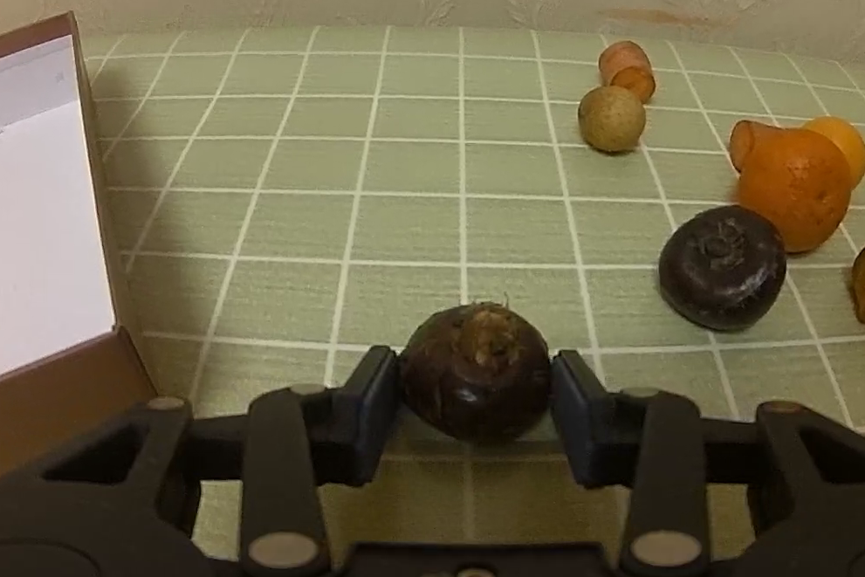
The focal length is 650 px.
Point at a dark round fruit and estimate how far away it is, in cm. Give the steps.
Pixel: (476, 367)
Edges: (475, 304), (475, 441)
Apparent size = 441 - 304 = 137 px
Actual size ~ 3.1 cm
Distance = focal length * actual size / apparent size = 650 * 3.1 / 137 = 14.7 cm
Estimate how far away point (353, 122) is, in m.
0.267
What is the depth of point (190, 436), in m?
0.088
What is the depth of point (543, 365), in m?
0.142
